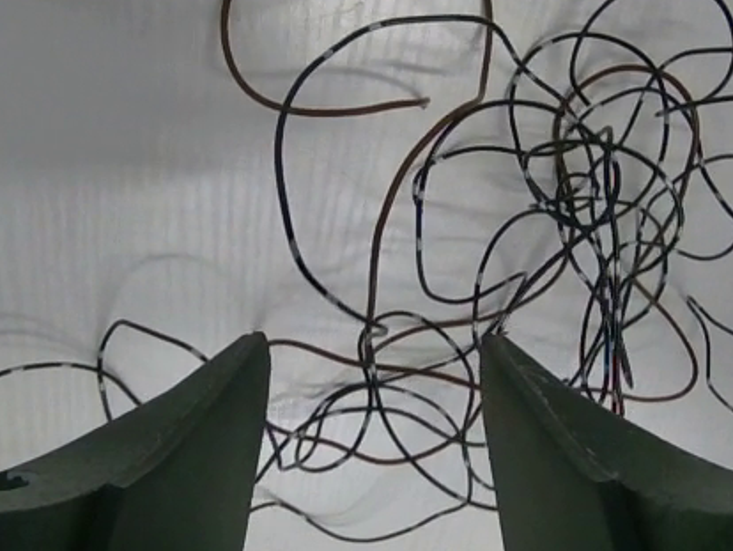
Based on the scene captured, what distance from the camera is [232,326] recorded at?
0.215 metres

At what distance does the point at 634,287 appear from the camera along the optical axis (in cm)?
25.0

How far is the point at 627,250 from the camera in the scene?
0.241m

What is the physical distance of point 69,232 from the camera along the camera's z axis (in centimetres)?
18.9

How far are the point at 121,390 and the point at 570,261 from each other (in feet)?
0.501

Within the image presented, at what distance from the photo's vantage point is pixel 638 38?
0.206 meters

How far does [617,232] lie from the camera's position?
23.7 cm

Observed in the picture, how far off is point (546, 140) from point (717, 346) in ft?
0.417

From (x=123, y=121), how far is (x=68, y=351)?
0.072 meters

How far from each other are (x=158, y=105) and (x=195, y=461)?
0.116m

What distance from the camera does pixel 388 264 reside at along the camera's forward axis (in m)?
0.219

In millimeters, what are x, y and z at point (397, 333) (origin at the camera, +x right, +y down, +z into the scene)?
(10, 19, 232)

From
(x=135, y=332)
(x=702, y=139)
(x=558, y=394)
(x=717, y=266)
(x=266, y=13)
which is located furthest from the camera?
(x=717, y=266)

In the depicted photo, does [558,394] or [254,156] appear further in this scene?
[254,156]

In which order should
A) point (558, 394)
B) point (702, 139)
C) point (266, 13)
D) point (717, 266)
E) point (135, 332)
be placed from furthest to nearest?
point (717, 266)
point (702, 139)
point (135, 332)
point (266, 13)
point (558, 394)

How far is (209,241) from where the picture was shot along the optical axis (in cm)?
20.1

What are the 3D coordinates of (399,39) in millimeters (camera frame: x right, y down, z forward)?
(9, -64, 188)

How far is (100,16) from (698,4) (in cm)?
17.0

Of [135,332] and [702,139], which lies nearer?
[135,332]

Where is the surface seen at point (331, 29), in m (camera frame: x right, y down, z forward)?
(-0.009, -0.065, 0.182)

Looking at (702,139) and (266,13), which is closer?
(266,13)

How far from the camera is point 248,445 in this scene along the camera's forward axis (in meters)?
0.126

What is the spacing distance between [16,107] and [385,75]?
95 mm
